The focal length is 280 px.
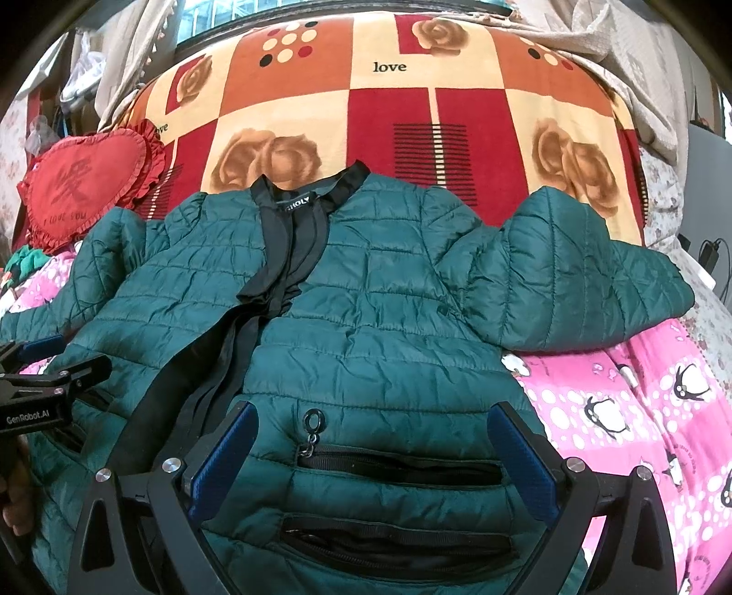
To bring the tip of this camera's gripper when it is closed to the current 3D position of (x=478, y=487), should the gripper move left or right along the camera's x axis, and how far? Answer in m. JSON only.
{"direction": "right", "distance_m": 0.058}

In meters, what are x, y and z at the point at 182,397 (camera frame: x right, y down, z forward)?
(-0.125, 0.050, 0.156)

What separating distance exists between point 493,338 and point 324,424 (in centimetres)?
17.2

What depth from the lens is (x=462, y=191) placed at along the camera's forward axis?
358 mm

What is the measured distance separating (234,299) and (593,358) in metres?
0.40

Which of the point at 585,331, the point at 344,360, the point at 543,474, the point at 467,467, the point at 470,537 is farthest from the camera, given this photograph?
the point at 585,331

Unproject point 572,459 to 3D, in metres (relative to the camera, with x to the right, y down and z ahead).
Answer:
(0.063, 0.042, 0.063)

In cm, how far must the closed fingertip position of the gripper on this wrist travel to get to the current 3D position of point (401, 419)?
3.6

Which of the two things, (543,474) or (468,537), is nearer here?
(543,474)

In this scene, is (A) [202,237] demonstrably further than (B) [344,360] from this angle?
Yes

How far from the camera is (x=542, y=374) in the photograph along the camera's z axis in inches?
9.05

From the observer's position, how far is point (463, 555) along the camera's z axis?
0.09 metres

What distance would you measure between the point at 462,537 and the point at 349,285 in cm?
23.5

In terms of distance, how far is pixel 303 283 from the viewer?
0.903 feet

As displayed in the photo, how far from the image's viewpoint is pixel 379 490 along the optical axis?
12.1cm

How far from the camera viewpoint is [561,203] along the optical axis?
0.22 metres

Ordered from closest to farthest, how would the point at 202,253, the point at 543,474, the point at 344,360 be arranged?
the point at 543,474 < the point at 344,360 < the point at 202,253

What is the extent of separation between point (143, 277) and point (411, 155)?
1.316ft

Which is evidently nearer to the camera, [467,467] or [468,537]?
[468,537]

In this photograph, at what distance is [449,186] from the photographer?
359mm

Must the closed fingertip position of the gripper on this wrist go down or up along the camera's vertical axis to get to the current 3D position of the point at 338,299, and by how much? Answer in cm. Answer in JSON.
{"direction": "up", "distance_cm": 5.9}

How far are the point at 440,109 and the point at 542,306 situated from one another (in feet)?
1.12

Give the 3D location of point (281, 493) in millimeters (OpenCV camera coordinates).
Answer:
(-42, 83, 115)

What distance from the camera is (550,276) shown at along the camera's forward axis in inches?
8.67

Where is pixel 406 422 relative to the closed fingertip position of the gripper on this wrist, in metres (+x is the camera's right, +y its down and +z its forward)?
(0.021, 0.020, 0.024)

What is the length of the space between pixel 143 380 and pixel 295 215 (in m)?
0.26

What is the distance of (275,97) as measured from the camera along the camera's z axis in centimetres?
35.8
